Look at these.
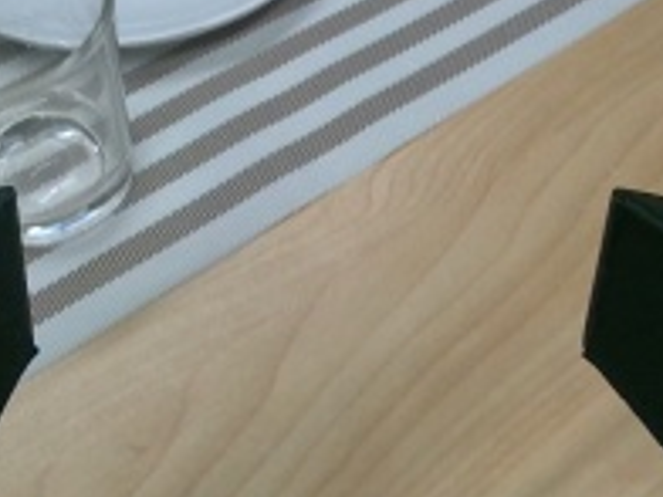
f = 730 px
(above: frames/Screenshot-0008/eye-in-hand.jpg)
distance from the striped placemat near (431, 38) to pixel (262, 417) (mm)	185
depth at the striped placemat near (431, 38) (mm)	325
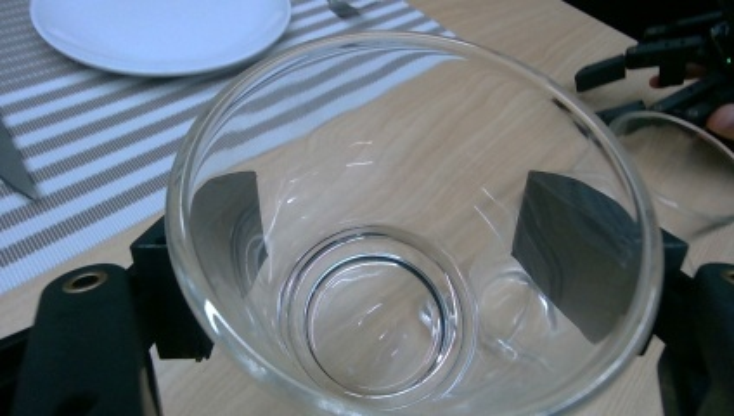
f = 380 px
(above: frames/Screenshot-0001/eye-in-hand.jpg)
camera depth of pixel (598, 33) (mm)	450
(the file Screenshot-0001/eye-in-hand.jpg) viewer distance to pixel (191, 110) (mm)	275
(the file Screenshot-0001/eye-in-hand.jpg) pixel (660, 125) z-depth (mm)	304
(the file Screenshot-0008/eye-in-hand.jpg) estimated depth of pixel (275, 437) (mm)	229
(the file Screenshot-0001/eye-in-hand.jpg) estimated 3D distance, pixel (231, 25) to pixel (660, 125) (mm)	376
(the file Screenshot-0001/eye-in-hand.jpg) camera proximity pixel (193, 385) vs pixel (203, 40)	pixel (193, 385)
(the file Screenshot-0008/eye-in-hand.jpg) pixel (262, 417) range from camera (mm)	232
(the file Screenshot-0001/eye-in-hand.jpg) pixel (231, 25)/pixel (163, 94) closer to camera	pixel (163, 94)
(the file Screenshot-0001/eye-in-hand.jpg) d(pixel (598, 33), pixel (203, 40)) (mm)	445
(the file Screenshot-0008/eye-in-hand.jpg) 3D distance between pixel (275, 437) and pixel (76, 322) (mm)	77
